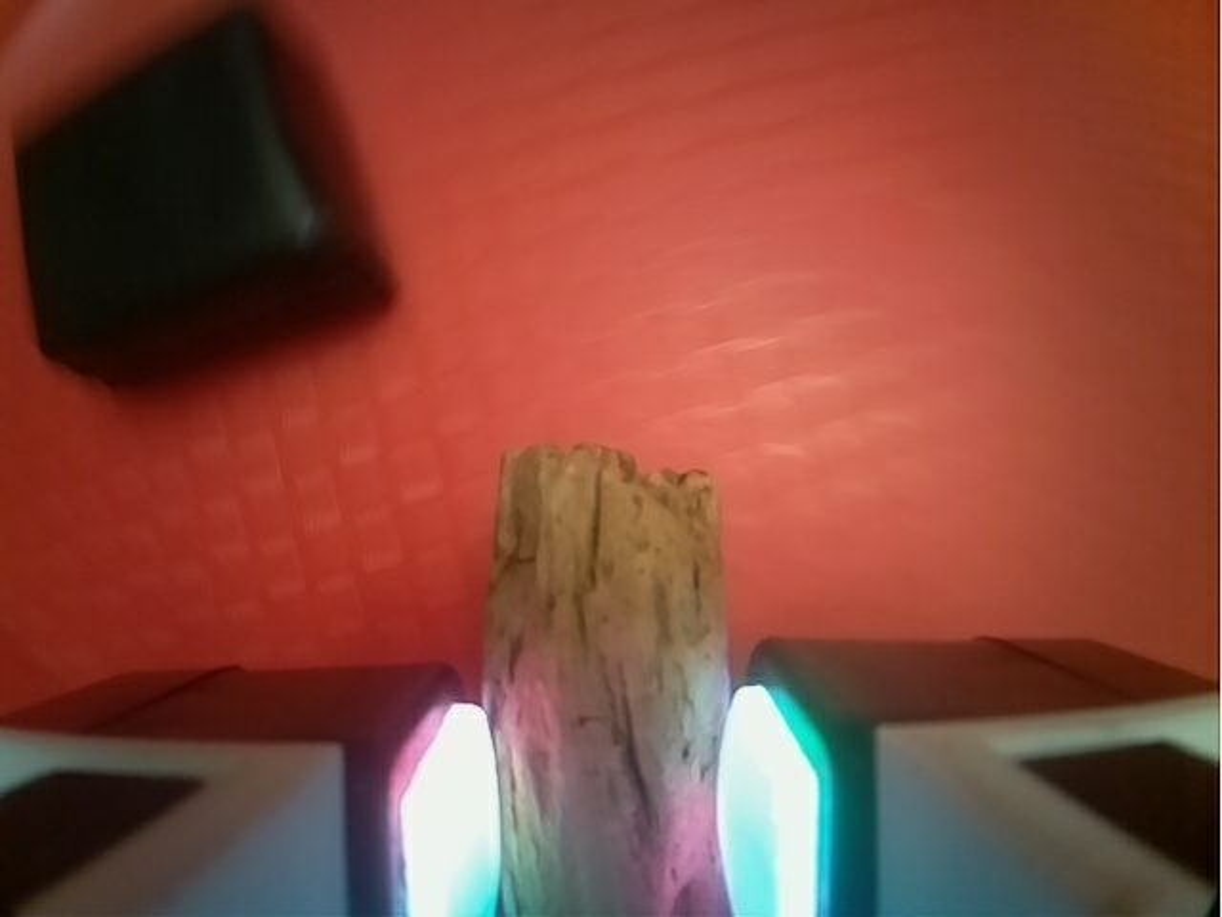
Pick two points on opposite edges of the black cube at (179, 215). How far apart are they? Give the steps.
Physical span ≈ 4.1 cm
Opposite edges: (124, 72), (231, 350)
Span in the image = √((231 − 124)² + (350 − 72)²) = 298 px
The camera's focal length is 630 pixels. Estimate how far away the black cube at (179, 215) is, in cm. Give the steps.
Depth = focal length × physical span ÷ span in the image = 630 × 4.1 ÷ 298 = 8.7 cm
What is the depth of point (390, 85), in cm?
9.7
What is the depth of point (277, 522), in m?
0.091
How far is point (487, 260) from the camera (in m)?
0.093
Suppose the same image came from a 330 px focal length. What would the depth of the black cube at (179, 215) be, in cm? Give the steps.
Depth = focal length × physical span ÷ span in the image = 330 × 4.1 ÷ 298 = 4.5 cm
